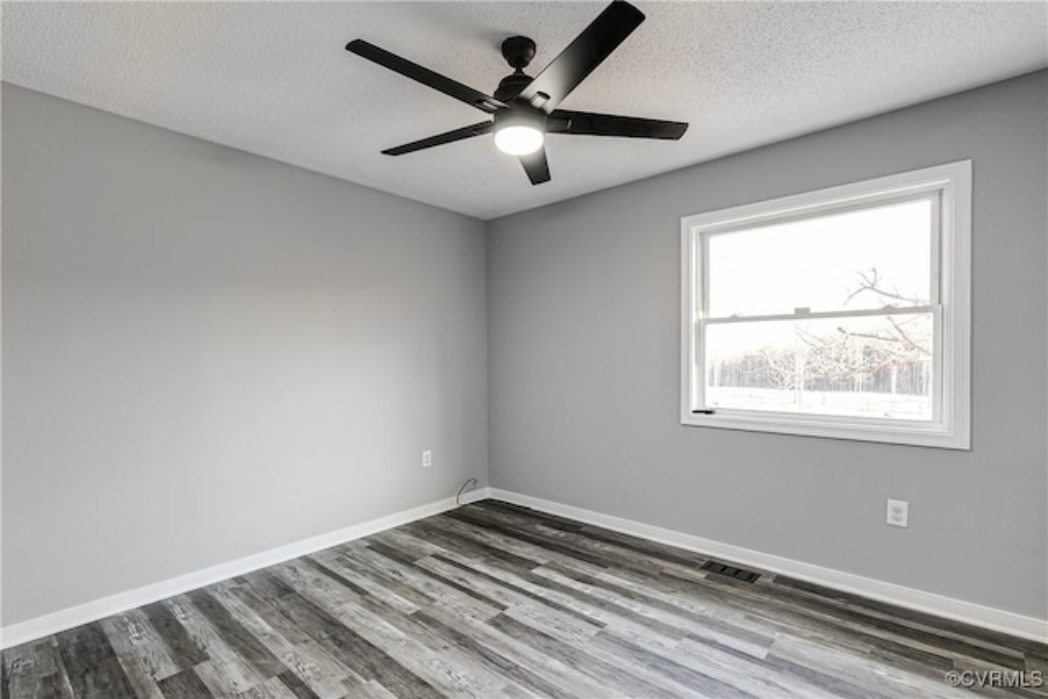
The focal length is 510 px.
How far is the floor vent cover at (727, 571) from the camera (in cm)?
298.2
